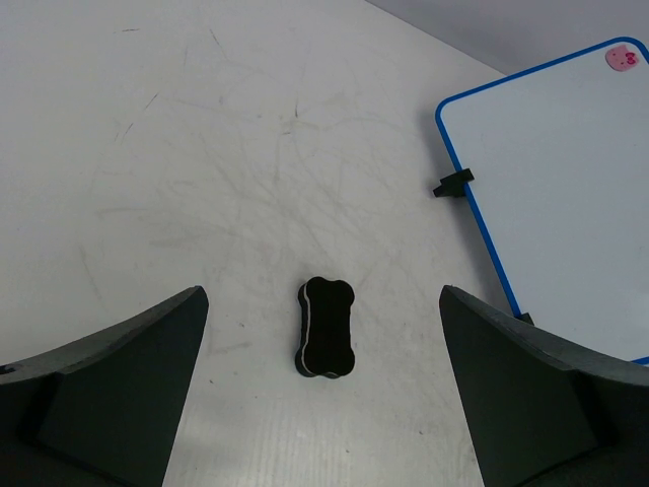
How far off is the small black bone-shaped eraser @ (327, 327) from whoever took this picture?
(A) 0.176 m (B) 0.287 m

(B)

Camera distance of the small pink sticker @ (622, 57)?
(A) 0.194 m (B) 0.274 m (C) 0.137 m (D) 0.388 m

(D)

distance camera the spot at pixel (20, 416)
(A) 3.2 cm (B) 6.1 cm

(B)

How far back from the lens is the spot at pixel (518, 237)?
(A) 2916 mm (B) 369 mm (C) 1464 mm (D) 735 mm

(B)

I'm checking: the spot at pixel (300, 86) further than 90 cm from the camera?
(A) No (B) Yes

(A)

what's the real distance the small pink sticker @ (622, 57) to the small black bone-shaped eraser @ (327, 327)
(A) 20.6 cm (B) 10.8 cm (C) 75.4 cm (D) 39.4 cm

(D)

